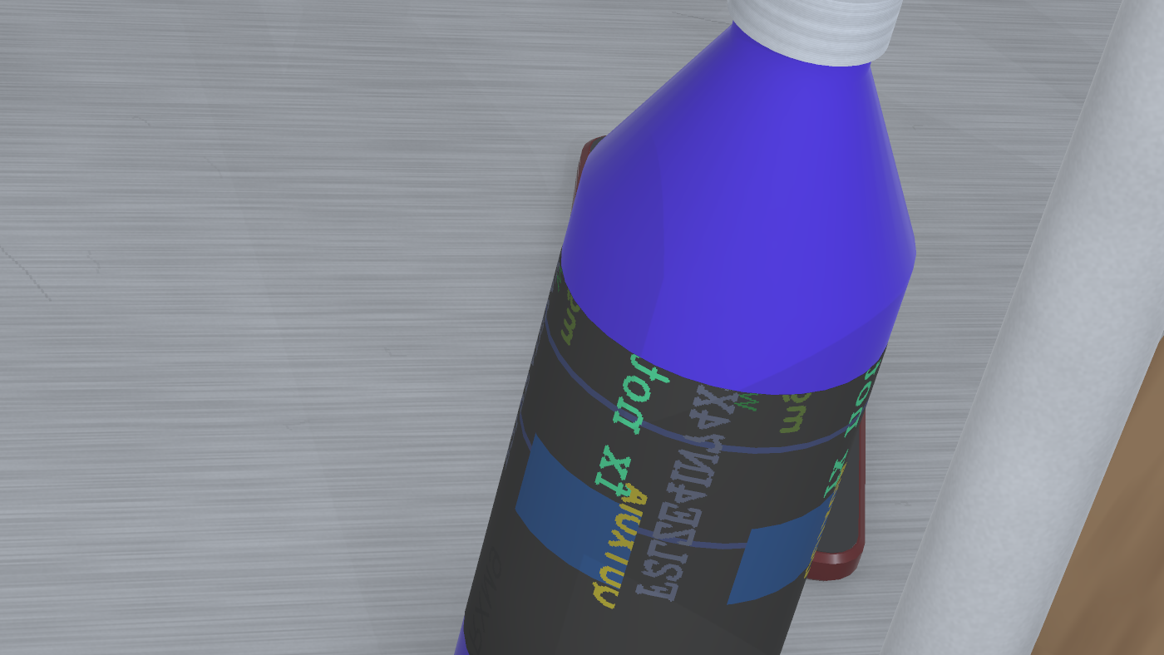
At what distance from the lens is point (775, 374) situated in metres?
0.56

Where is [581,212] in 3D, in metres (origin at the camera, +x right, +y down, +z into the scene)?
(0.000, -0.021, 0.575)

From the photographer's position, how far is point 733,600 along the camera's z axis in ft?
1.97

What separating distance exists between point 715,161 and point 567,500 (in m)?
0.08

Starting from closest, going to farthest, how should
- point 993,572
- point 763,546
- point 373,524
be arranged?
point 993,572
point 763,546
point 373,524

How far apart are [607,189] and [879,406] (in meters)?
0.21

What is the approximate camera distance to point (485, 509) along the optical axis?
69.7cm

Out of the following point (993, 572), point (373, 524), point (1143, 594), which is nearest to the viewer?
point (993, 572)

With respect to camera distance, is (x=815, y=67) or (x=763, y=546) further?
(x=763, y=546)

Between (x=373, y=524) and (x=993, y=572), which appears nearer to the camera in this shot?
(x=993, y=572)

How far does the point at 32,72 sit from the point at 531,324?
150 millimetres

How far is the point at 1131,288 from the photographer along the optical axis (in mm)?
378

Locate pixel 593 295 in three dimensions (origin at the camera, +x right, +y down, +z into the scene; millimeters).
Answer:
(2, -6, 572)

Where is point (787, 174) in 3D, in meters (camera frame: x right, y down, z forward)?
(0.036, -0.027, 0.553)

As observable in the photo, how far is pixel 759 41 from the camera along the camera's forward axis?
0.55 m

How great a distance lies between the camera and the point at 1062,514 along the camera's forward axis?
39.9 centimetres

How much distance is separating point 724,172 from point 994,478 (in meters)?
0.17

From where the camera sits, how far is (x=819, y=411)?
0.58 metres

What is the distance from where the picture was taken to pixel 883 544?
28.30 inches

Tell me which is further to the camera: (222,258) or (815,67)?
(222,258)

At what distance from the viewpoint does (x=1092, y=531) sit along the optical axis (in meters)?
0.44

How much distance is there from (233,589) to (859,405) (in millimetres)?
149

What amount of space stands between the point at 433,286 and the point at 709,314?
213 millimetres
